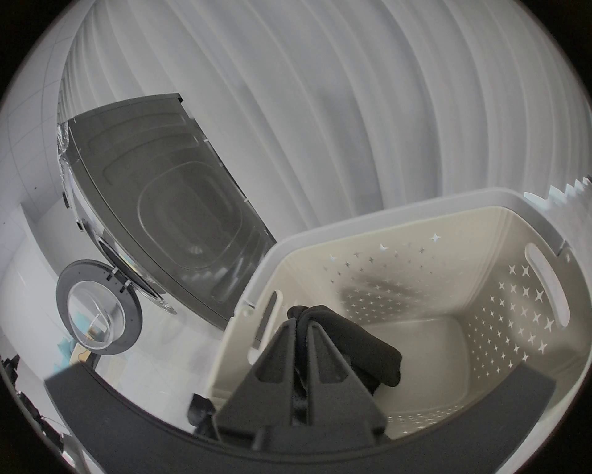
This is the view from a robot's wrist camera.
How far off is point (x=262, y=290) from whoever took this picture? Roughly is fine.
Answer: Around 22 cm.
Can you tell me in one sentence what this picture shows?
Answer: A black gripper holds a dark piece of fabric over a pale plastic laundry basket, with a dark grey front-loading washer or dryer standing open nearby and a pale curtain behind.
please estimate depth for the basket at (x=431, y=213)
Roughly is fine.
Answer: Around 17 cm.
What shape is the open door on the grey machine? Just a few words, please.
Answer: Round, like a porthole
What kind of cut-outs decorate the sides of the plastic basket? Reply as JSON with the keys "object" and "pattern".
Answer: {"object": "plastic basket", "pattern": "star-shaped cut-outs, with a few crescent moons"}
